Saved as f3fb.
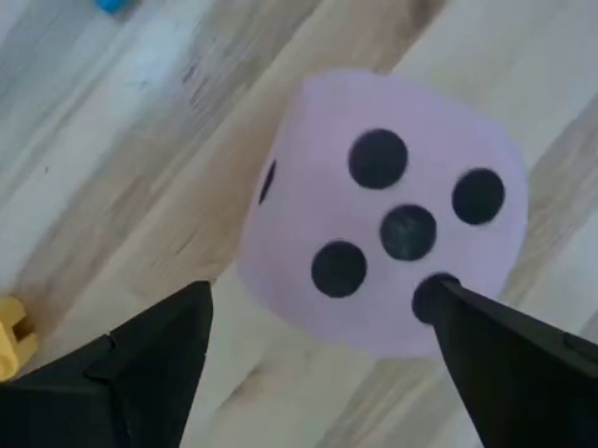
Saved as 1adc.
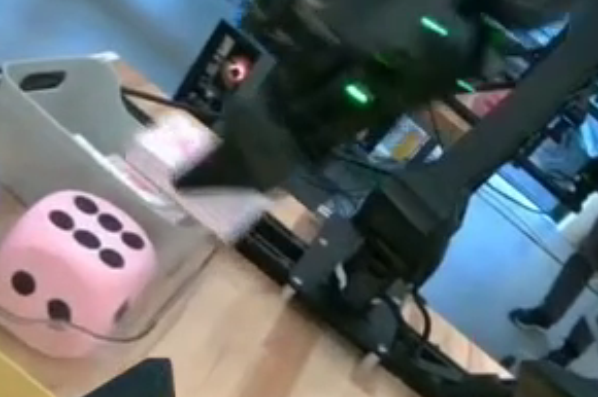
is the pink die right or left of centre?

Left

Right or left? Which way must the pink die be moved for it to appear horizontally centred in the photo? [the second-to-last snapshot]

Left

